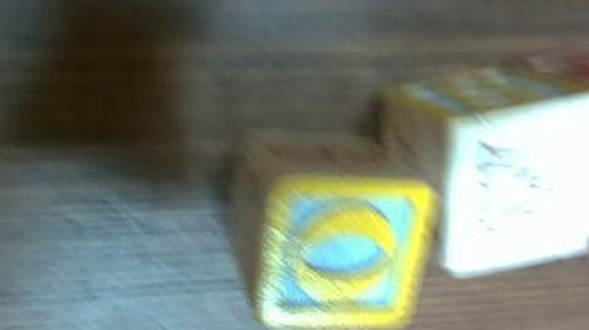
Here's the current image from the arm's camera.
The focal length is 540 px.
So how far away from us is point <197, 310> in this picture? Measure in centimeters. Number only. 13.0
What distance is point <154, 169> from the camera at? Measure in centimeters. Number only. 11.5
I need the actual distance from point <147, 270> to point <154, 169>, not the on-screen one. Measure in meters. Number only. 0.025
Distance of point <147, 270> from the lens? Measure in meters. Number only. 0.123
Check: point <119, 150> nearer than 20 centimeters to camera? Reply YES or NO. YES
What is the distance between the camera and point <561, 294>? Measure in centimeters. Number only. 15.8
